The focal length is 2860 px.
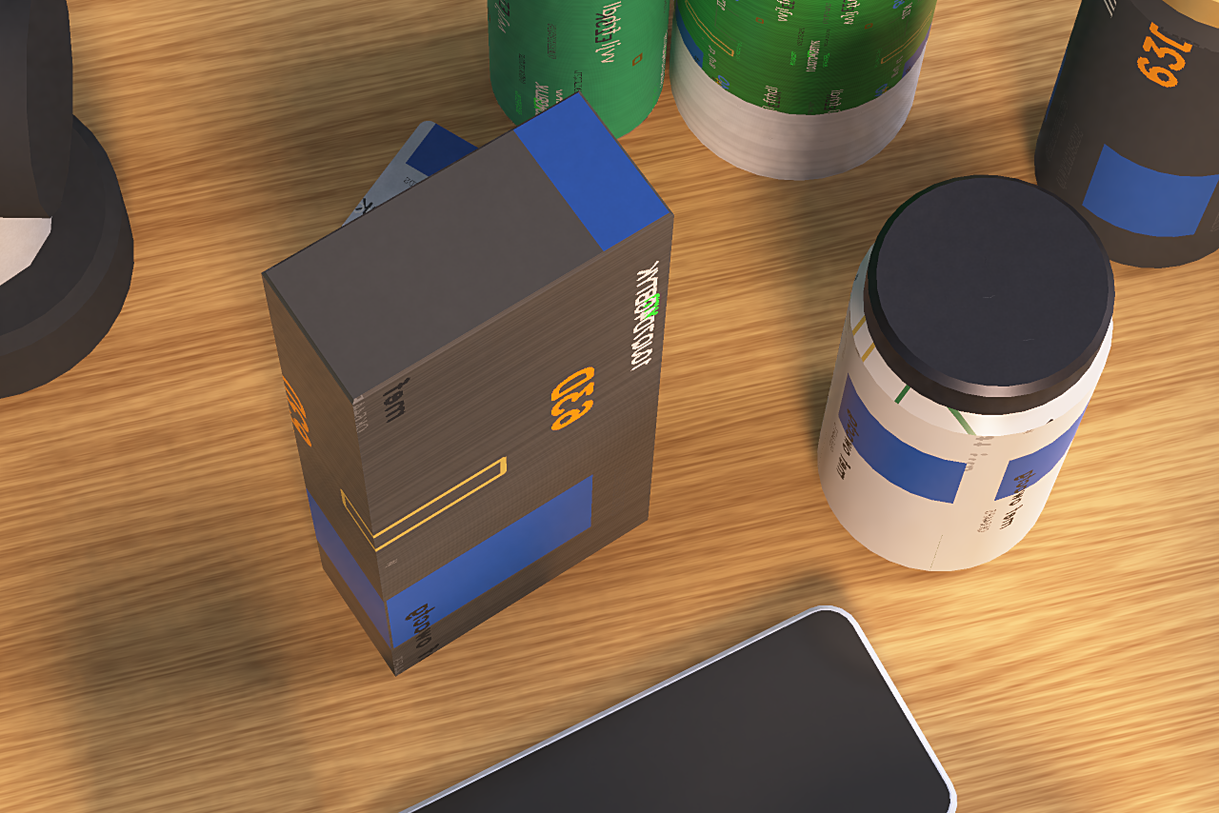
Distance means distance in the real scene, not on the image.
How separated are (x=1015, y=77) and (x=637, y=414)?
0.687ft

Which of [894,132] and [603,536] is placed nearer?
[603,536]

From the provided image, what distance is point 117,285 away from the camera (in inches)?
32.50

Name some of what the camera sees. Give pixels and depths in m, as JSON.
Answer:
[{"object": "jar", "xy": [964, 370], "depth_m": 0.702}]

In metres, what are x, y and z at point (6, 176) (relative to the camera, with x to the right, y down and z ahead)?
(-0.153, -0.058, 0.725)

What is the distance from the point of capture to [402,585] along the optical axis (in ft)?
2.423

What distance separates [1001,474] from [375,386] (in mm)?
194

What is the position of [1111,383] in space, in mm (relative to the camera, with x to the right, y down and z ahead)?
(147, -7, 837)

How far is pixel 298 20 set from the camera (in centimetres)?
88.1

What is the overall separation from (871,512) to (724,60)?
137 mm

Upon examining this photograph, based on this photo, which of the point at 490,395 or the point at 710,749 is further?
the point at 710,749

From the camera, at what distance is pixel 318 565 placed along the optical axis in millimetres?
810

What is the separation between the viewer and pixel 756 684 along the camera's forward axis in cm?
79.0

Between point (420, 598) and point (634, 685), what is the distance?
3.00 inches

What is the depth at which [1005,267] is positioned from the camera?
71.4cm

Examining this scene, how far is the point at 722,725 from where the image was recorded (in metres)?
0.785

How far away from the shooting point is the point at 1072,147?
815 millimetres

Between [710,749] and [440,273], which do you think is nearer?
[440,273]
